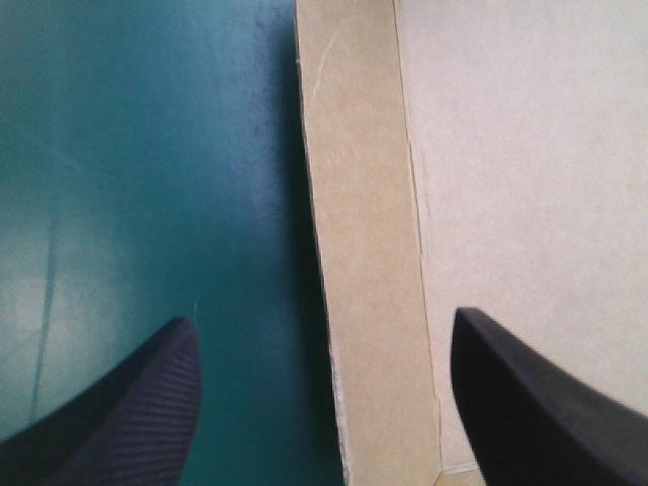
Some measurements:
the surface at (47,153) camera depth (millimetres) = 250
Euclidean the surface at (298,263)–the surface at (137,331) (millimetres) = 87
less depth (the surface at (539,159) vs the surface at (522,371)) = surface at (522,371)
the surface at (305,185) camera distance (millimetres) = 266
depth diff the surface at (137,331) - the surface at (621,418) (millimetres) = 181
distance from camera to the surface at (298,263) (millimetres) = 265
